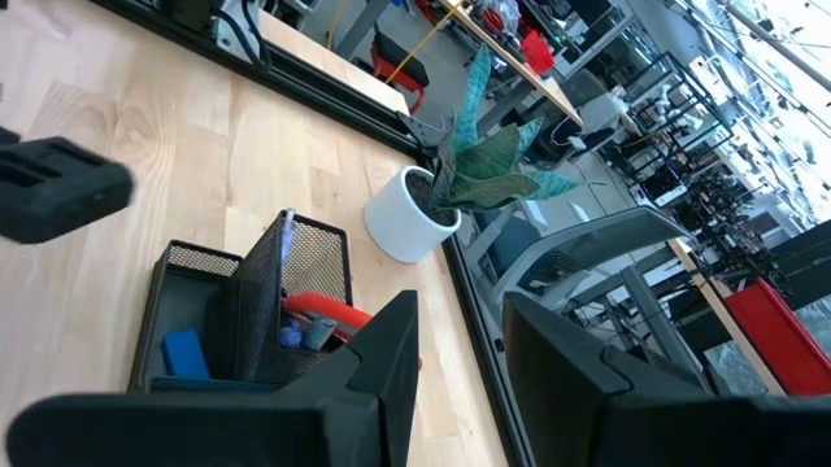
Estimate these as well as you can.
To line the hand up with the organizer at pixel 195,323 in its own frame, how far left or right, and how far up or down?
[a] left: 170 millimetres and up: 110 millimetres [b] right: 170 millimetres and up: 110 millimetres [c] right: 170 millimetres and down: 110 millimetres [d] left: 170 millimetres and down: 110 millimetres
[d]

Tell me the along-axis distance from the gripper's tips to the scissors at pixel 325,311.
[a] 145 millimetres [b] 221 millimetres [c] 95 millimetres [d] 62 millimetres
[c]

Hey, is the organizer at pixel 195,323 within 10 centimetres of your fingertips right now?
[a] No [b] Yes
[a]

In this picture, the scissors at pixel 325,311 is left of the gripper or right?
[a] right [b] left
[b]

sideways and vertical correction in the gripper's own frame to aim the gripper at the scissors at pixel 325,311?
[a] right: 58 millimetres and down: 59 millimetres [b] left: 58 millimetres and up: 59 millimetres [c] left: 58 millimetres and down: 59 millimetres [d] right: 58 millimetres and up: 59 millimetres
[c]

